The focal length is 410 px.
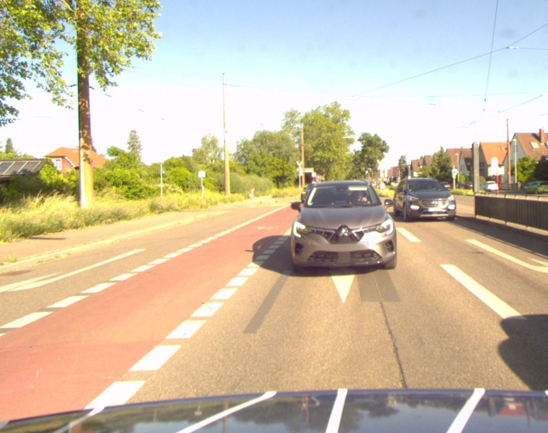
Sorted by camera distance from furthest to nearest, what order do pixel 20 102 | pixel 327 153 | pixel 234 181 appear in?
pixel 327 153, pixel 234 181, pixel 20 102

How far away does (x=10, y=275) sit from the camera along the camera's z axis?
30.1 ft

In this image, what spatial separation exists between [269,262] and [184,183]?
29.0m

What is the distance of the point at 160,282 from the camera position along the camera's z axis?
7714mm

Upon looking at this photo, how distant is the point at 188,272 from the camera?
8.48m

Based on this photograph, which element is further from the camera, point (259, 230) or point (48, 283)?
point (259, 230)

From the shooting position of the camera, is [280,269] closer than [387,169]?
Yes

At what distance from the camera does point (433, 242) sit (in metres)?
10.3

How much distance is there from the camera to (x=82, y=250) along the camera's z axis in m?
11.6

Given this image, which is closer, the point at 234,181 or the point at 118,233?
the point at 118,233

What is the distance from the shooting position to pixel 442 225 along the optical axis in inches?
552

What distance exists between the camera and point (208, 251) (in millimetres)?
10935

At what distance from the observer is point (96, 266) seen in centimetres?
972

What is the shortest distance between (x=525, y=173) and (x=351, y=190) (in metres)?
59.9

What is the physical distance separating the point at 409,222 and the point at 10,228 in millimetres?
12644

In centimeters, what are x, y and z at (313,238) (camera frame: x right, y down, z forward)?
(68, 33, 643)

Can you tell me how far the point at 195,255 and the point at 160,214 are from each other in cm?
1113

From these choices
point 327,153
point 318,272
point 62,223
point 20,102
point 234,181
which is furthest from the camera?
point 327,153

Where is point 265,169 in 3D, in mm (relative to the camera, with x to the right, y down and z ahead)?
(-562, -7057, 60234)

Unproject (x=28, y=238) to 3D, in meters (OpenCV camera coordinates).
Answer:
(-6.64, 0.56, 12.84)

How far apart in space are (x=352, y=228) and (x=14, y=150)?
267 ft

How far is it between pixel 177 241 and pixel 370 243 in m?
8.08

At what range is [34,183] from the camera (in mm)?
32684
